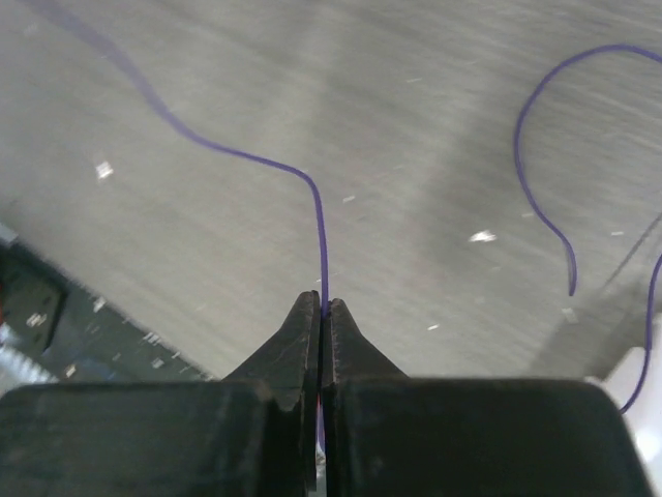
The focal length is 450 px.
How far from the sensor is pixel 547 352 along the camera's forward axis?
25.7cm

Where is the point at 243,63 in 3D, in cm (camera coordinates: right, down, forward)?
(-5.6, -11.9, 28.9)

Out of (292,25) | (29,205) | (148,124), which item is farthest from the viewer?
(29,205)

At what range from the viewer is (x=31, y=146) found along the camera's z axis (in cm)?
36.5

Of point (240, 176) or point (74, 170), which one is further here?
point (74, 170)

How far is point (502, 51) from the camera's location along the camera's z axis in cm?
23.8

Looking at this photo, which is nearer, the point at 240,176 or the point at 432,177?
the point at 432,177

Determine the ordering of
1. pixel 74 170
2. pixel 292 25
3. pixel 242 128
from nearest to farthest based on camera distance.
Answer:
1. pixel 292 25
2. pixel 242 128
3. pixel 74 170

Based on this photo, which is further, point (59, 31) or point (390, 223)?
point (59, 31)

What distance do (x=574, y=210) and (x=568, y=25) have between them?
94 millimetres

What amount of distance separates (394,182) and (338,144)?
42 millimetres

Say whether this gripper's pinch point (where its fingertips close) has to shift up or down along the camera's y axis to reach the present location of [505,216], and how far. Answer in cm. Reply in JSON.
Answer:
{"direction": "up", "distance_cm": 3.8}

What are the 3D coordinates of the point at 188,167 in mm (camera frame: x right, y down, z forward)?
(-101, -57, 317)

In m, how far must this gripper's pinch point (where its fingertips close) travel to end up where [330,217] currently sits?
0.144

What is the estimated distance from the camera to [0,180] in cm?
38.4

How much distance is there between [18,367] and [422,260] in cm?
39.4

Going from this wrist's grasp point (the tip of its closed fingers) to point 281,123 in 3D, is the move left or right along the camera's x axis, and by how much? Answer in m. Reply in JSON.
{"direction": "left", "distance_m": 0.029}

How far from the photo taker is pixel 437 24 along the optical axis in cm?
24.7

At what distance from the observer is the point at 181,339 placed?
1.137ft

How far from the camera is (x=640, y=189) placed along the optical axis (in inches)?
8.95

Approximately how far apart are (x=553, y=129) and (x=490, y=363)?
0.454 ft

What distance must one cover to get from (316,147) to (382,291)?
0.328 ft

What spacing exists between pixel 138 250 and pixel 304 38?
19.9cm

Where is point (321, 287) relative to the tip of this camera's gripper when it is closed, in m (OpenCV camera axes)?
(-0.004, 0.006, 0.149)

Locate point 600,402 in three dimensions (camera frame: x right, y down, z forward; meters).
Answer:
(0.021, 0.012, 0.034)

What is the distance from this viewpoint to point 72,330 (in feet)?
1.257

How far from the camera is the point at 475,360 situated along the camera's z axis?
0.892 ft
